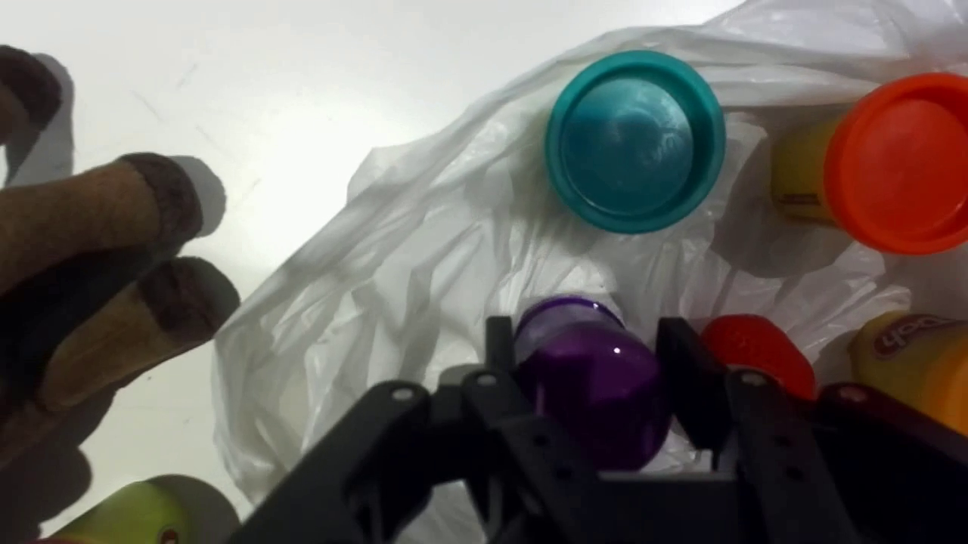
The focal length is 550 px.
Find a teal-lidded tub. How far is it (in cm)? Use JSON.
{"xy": [634, 140], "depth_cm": 16.1}
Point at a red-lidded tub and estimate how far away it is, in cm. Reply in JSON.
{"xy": [904, 162], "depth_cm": 16.3}
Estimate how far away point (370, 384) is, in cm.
18.3
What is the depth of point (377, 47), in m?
0.205
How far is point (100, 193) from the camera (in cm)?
17.6
